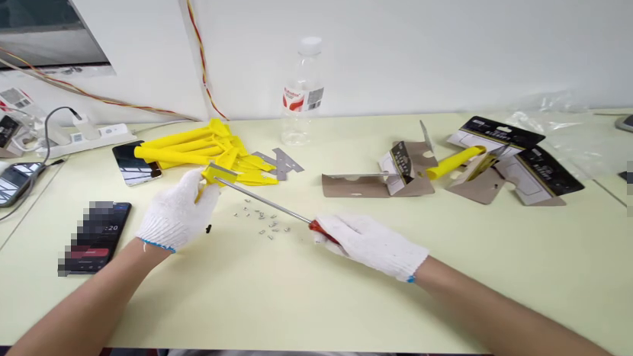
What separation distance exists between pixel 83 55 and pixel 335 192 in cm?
71.5

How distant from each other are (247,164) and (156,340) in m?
0.40

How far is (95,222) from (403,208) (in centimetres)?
50.9

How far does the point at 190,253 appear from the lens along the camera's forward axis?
1.038ft

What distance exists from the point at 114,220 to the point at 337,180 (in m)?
0.41

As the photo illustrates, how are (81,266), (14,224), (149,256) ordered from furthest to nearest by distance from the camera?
1. (14,224)
2. (81,266)
3. (149,256)

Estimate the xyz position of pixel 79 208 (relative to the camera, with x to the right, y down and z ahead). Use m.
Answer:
(-0.415, 0.065, 0.333)

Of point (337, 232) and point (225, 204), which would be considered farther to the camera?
point (225, 204)

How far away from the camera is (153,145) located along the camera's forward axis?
435 mm

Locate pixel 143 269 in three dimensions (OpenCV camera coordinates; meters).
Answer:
(-0.193, 0.136, 0.220)

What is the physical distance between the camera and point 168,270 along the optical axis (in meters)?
0.28

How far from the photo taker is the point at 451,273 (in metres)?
0.28

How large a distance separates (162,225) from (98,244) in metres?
0.17

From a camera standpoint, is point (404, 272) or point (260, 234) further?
point (260, 234)

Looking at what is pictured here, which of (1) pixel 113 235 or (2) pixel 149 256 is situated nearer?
(2) pixel 149 256

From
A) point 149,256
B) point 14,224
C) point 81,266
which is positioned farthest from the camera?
point 14,224

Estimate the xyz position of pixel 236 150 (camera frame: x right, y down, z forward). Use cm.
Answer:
(-16.1, -7.5, 48.8)

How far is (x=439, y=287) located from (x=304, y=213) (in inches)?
8.27

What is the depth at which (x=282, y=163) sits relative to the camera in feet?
1.67

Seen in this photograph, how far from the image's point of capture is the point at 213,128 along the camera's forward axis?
516 millimetres

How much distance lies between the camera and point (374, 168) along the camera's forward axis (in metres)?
0.54

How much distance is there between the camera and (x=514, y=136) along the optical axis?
56.5 cm

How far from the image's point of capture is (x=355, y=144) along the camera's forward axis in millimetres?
600
